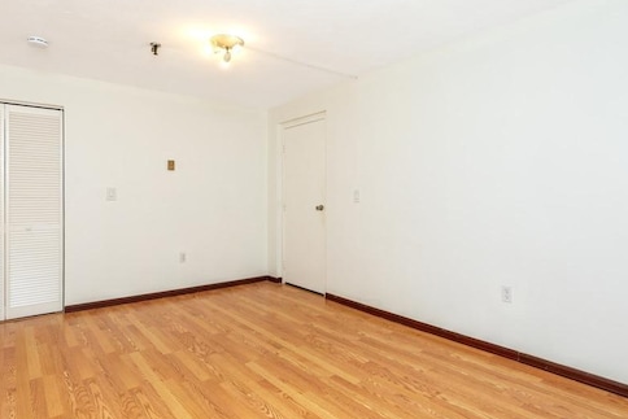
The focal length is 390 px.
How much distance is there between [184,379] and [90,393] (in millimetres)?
513

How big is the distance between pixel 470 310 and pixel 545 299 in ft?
1.80

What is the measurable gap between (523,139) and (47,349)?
146 inches

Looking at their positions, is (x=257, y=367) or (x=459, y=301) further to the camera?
(x=459, y=301)

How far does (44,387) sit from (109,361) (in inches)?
16.4

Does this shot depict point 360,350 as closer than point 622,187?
No

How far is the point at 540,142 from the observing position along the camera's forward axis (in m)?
2.58

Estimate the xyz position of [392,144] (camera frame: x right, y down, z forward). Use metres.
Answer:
(0.71, -0.58, 3.54)

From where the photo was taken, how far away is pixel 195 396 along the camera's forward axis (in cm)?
215

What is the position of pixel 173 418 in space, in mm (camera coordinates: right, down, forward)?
(-710, 1054, 1930)

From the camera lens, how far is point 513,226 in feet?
8.90

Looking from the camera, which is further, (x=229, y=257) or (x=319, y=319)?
(x=229, y=257)

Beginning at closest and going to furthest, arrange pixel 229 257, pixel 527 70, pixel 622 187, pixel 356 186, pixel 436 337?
pixel 622 187 < pixel 527 70 < pixel 436 337 < pixel 356 186 < pixel 229 257

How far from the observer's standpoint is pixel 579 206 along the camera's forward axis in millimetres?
2402

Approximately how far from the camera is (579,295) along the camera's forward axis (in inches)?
94.9

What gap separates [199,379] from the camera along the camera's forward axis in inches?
92.5

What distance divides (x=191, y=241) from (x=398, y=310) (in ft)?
8.19

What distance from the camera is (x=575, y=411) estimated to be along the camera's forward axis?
2048 millimetres

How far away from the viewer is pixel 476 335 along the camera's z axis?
9.58 feet

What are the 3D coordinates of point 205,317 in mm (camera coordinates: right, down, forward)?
(-1010, 1004, 3583)

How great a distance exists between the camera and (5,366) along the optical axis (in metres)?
2.52

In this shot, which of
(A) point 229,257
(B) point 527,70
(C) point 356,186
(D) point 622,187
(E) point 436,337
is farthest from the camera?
(A) point 229,257

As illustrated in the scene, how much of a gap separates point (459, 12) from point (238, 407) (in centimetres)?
272
